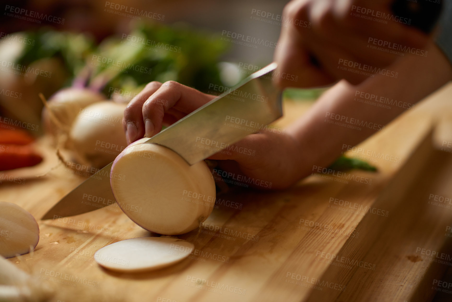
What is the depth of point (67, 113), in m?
0.87
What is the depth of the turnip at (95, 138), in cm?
80.4
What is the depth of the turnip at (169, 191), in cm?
67.0
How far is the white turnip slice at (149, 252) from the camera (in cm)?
65.8
